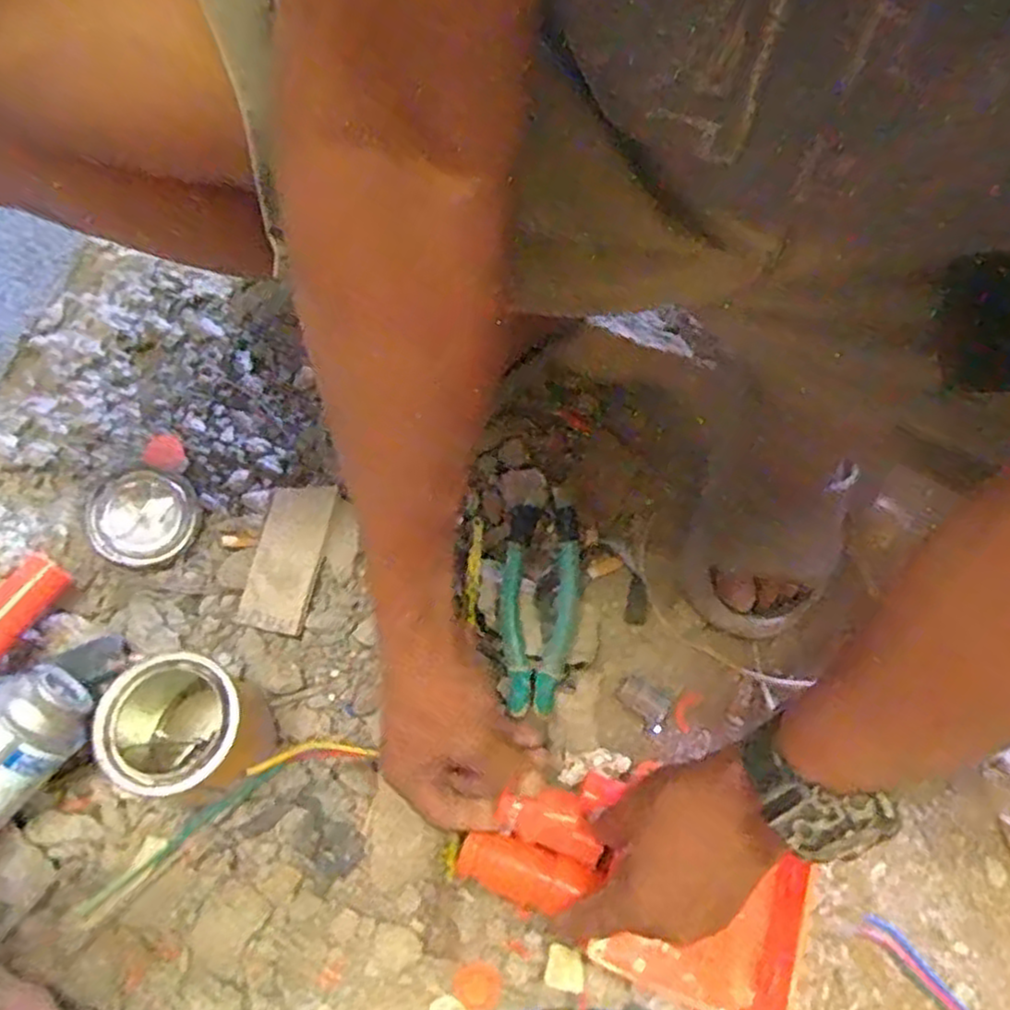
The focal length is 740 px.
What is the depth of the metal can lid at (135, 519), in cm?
56.3
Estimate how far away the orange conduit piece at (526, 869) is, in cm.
47.8
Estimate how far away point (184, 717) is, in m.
0.44
